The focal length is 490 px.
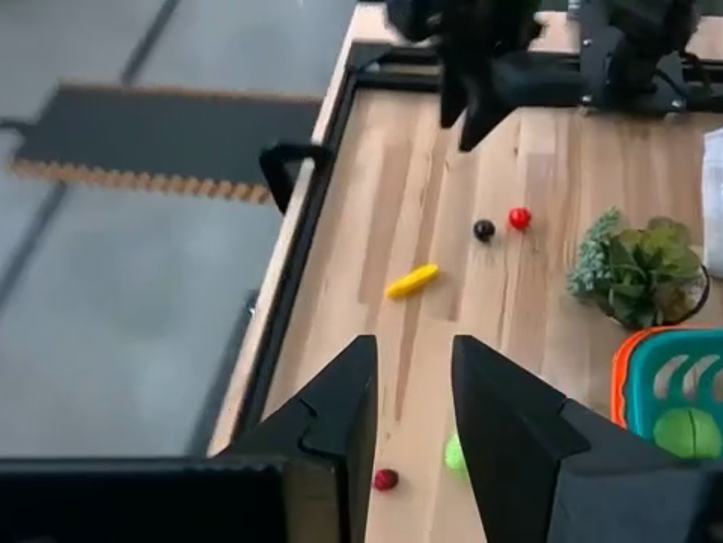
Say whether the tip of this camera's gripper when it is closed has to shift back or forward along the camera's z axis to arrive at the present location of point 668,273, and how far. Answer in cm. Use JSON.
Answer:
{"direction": "forward", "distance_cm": 31.1}

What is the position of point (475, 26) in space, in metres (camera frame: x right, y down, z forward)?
(0.092, -0.198, 0.392)

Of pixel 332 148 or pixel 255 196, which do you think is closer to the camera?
pixel 332 148

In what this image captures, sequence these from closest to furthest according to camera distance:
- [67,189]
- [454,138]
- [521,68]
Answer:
[521,68]
[454,138]
[67,189]

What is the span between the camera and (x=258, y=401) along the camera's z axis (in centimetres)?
50.0

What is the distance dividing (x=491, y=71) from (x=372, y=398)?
394 mm

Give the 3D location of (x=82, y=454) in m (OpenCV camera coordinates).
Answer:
(-0.780, 0.512, 1.375)

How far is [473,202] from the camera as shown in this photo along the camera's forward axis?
59.0 cm

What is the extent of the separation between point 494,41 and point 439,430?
35.5 cm

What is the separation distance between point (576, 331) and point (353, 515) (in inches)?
19.18

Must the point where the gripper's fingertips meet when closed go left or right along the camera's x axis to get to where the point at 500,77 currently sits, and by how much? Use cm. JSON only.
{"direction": "right", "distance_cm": 10.4}

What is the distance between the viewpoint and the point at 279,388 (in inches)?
20.14

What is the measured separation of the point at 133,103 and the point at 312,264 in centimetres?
181.9

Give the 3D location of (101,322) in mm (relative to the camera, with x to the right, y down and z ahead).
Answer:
(-822, 160, 1564)

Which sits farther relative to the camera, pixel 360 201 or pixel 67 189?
pixel 67 189

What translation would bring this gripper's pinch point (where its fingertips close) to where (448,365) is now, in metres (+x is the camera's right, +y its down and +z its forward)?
(0.076, 0.077, 0.392)

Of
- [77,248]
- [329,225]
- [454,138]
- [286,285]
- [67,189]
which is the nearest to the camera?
[286,285]

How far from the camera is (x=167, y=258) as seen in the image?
1.64 meters

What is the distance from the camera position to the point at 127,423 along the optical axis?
1401 millimetres

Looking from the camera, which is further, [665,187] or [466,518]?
[665,187]

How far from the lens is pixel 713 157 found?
21.58 inches

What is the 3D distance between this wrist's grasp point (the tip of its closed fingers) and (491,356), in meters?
0.02

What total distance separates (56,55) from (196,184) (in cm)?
113.5

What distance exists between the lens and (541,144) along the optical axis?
24.40 inches

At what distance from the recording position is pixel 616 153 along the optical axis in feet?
1.96

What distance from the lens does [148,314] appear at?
1554 millimetres

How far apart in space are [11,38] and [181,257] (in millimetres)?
1636
